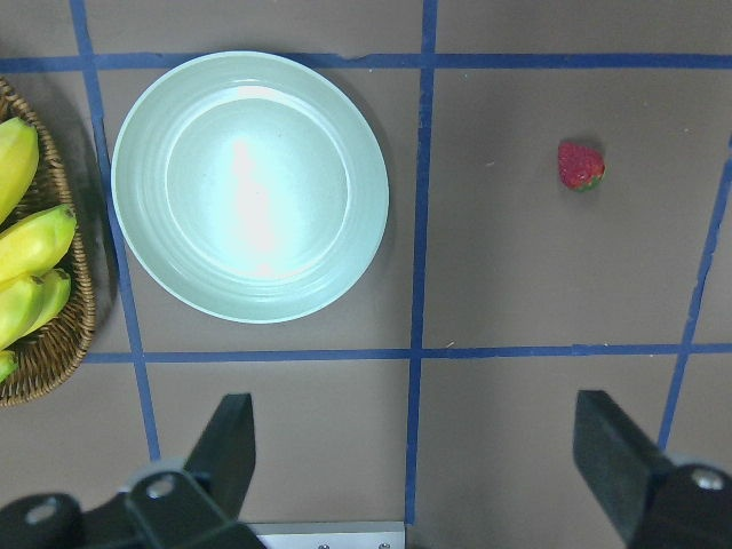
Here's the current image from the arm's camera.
Which has the larger distance to the camera, the spot at (108,334) or the spot at (281,132)?
the spot at (108,334)
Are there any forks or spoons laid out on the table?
No, there are no forks or spoons in view.
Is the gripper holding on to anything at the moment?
No, the gripper's jaws are open with nothing between them.
Estimate depth: the strawberry located at (580,166). Report lengths in mm.
384 mm
How far away from the viewer does the spot at (342,106) sit in mm?
371 mm
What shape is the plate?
The plate is round.
